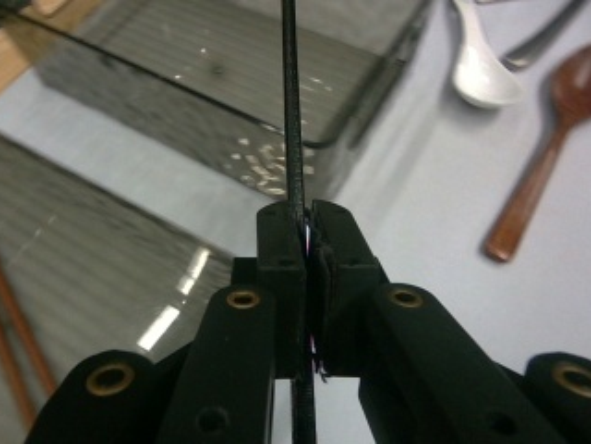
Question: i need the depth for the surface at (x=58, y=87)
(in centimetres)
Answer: 29.4 centimetres.

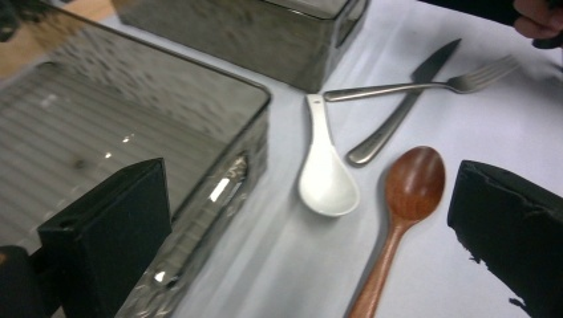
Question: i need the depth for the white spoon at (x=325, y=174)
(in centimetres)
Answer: 22.0 centimetres.

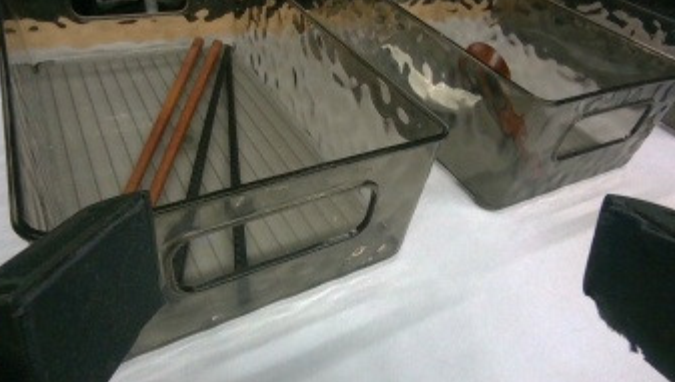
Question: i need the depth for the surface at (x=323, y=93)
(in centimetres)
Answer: 26.2 centimetres.

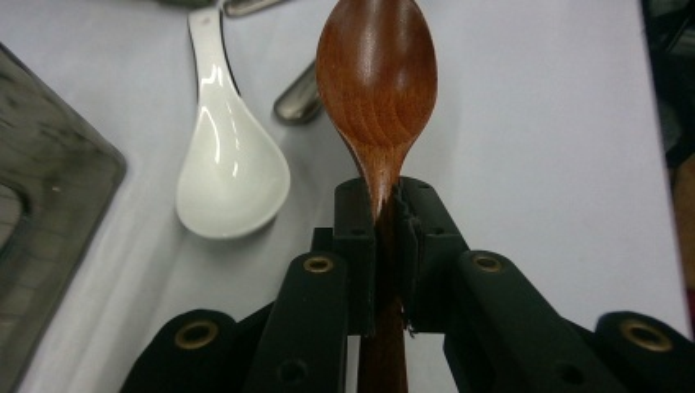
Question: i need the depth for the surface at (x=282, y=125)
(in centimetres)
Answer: 16.2 centimetres.

